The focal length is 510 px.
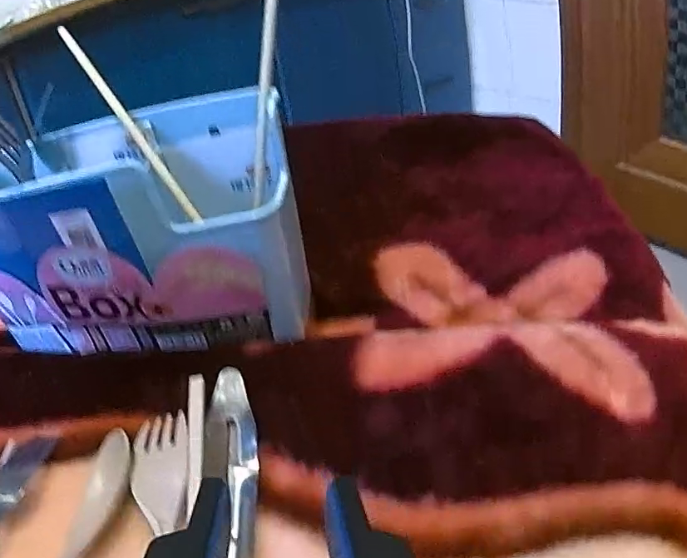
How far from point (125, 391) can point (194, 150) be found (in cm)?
12.7

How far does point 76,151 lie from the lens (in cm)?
24.7

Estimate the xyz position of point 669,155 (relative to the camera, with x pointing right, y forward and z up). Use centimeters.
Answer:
(88.4, 114.9, 36.8)

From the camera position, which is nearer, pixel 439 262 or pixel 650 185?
pixel 439 262

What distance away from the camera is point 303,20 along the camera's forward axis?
36.05 inches

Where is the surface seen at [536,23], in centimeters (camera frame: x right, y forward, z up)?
(55.6, 123.7, 73.1)

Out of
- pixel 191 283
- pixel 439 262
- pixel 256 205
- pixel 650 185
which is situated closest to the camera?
pixel 191 283

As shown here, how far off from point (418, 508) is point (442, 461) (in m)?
0.02

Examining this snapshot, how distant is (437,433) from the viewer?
0.19 m

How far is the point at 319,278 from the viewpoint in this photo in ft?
0.99

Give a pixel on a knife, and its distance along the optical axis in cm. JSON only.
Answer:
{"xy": [234, 444], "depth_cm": 19.4}

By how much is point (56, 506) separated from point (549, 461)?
7.98 inches

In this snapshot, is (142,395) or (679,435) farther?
(142,395)

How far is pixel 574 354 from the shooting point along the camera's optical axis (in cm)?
21.6

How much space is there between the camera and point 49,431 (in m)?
0.21

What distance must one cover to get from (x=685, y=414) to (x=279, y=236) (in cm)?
19.7

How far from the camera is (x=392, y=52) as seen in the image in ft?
3.76

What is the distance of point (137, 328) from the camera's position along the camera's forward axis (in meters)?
0.24
